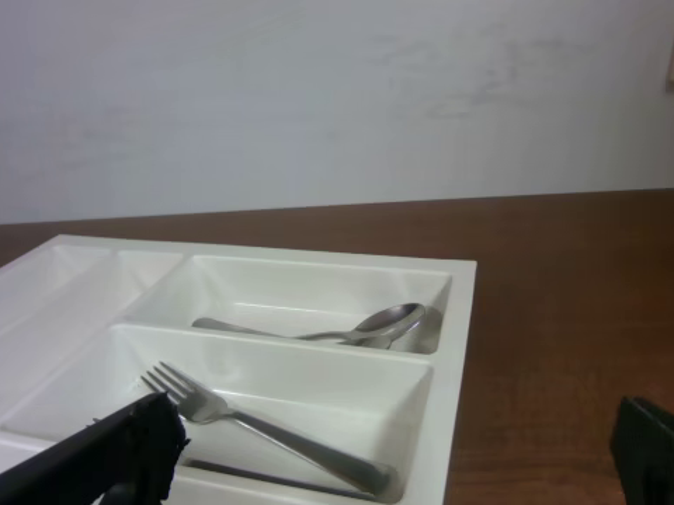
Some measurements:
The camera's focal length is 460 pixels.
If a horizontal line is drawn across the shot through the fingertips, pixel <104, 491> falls below it.
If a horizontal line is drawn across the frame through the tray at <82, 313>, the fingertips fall below it.
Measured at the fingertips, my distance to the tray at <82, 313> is 408 mm.
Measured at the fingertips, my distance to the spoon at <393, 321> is 273 mm.
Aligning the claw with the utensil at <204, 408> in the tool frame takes 132 mm to the left and 161 mm down.
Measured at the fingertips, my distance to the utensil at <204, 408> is 269 mm.
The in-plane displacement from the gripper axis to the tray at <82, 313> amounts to 275 mm to the left and 144 mm down.
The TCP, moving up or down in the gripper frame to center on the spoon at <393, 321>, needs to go 133 mm down.
